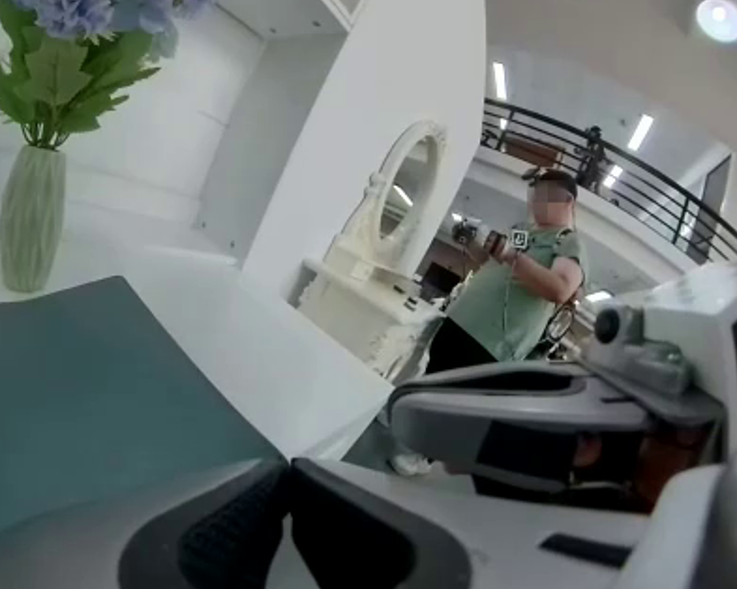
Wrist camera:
| the point at [248, 265] observed depth | 53 cm. |
| the point at [407, 353] depth estimate | 138 cm. |
| Euclidean distance the point at [477, 199] to the point at [503, 113] | 140 cm. |
| range to the point at [503, 113] | 392 cm. |
| distance camera to the point at [477, 199] | 413 cm. |
| distant one of the point at [45, 188], the point at [392, 276] | The point at [392, 276]. |
| the point at [233, 259] depth from viewpoint | 52 cm. |
| line length the point at [407, 353] to the point at [248, 265] | 101 cm. |
